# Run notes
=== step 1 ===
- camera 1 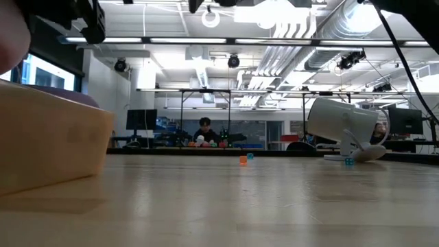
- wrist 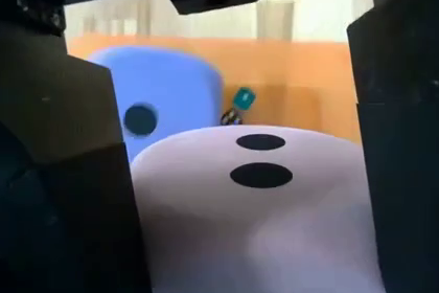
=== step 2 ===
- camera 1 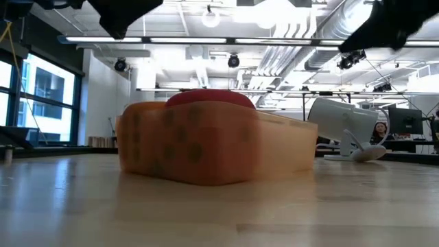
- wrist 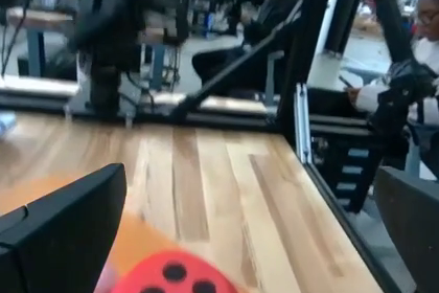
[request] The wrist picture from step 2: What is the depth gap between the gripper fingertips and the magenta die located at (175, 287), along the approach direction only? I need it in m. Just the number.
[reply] 0.104
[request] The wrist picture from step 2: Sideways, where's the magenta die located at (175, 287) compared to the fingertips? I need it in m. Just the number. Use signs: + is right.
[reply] -0.045
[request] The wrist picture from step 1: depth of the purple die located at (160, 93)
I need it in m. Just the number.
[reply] 0.193
